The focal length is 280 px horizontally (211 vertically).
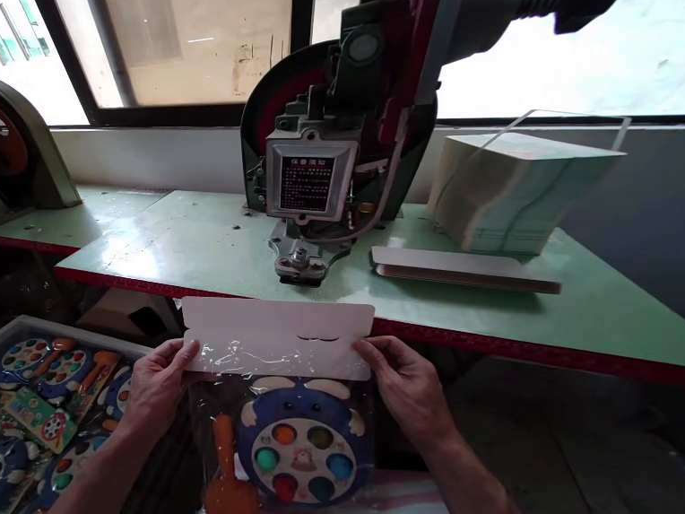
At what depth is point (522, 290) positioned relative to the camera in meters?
0.550

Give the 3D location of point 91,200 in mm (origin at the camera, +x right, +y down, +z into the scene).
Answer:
(-902, -272, 792)

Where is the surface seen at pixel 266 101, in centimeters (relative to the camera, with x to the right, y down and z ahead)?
(-15.0, -43.9, 54.7)

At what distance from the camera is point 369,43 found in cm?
24.9

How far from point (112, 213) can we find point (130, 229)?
0.918 ft

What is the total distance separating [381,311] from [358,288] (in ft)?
0.204

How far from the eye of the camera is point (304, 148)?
0.301 meters

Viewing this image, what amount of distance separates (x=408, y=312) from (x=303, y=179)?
314 millimetres

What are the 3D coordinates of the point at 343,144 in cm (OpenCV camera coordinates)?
(0.2, -15.8, 30.3)

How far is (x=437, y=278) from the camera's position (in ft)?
1.688

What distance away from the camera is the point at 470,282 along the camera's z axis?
1.746 feet

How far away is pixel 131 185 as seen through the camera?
91.5cm

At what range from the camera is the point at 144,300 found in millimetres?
925

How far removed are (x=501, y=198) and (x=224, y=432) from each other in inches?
24.61

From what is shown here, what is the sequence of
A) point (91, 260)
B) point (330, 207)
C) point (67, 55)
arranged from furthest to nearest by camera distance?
point (67, 55), point (91, 260), point (330, 207)

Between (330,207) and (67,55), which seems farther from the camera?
(67,55)

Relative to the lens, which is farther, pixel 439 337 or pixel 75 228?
pixel 75 228

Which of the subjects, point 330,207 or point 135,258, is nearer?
point 330,207

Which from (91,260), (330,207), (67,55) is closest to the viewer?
(330,207)

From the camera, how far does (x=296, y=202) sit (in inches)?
13.76

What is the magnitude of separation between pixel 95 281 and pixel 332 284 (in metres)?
0.459

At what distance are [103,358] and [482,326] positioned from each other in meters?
0.874

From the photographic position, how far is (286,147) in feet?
0.984
